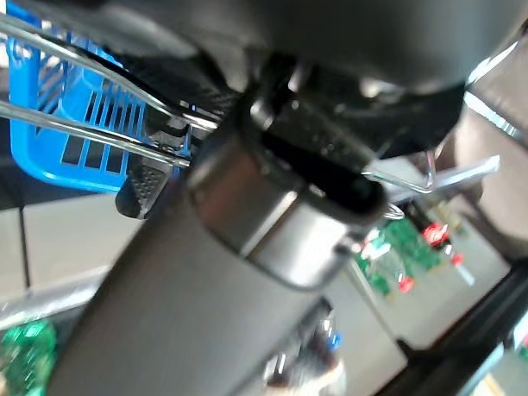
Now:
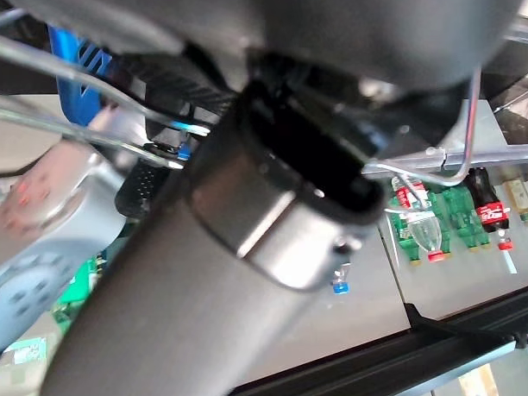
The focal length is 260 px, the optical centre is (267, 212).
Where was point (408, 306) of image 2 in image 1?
[399, 342]
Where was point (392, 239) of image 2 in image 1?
[362, 280]
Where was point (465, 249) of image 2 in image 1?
[425, 272]
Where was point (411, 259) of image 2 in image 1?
[384, 293]
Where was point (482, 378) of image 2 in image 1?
[491, 390]
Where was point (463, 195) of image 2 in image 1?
[406, 224]
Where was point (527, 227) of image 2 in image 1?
[465, 239]
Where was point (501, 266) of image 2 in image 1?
[459, 279]
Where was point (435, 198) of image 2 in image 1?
[384, 232]
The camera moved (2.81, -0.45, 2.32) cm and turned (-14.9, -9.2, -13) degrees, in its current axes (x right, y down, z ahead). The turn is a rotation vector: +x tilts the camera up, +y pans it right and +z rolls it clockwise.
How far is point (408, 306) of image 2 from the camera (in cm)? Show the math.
Same point in image 1: (399, 342)
Lens distortion: small
Corrected for the turn = (399, 342) rotated by (14.9, 9.2, 13) degrees = (413, 303)
Parallax in x = 413 - 408 = 5 px, too small to triangulate
Depth ~ 78.8 cm
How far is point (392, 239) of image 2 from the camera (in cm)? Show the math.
Same point in image 1: (362, 280)
Lens distortion: small
Corrected for the turn = (362, 280) rotated by (14.9, 9.2, 13) degrees = (396, 238)
Parallax in x = 396 - 392 = 4 px, too small to triangulate
Depth ~ 85.3 cm
